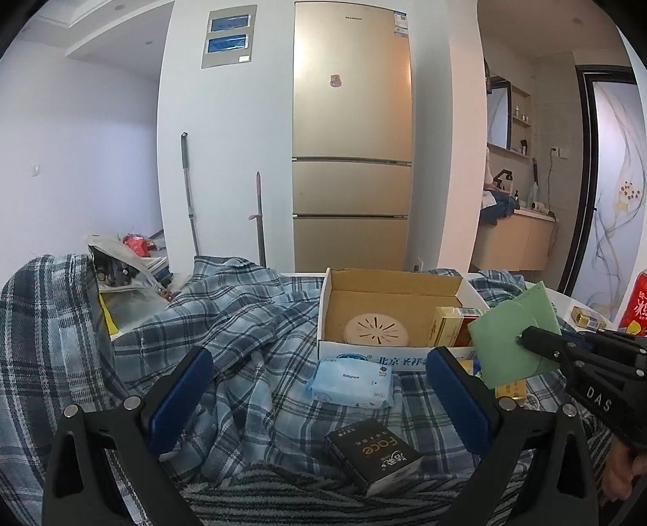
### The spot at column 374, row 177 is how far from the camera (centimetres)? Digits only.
105

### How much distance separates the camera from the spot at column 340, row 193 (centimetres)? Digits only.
107

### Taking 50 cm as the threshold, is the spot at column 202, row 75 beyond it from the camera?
yes

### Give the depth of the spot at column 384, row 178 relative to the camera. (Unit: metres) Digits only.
1.06

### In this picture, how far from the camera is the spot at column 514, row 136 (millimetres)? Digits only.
1446

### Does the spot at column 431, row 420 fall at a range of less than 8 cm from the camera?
no

